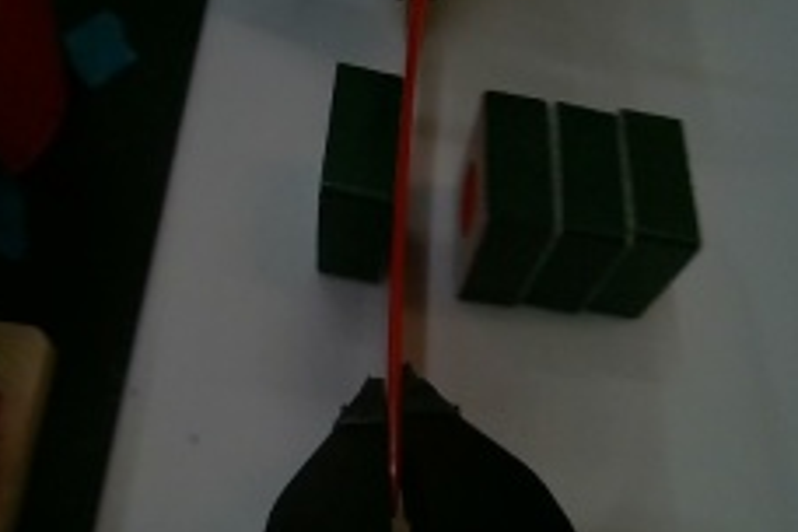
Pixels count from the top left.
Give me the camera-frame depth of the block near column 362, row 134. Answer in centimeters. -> 13.6 cm.
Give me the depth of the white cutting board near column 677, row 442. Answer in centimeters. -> 15.3 cm.
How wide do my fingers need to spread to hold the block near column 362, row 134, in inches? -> 0.7 in.
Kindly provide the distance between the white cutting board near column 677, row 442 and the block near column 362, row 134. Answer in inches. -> 4.3 in.
